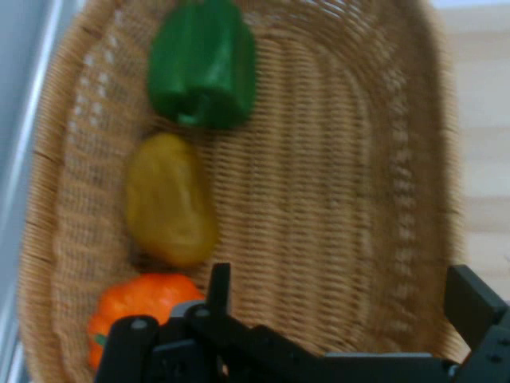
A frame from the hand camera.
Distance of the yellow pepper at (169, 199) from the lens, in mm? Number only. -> 315
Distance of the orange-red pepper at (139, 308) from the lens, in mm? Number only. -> 309
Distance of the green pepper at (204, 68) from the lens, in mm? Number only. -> 314
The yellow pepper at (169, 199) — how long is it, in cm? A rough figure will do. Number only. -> 9
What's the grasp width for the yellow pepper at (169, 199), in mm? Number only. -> 59
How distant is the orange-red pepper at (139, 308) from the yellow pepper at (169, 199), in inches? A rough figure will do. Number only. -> 3
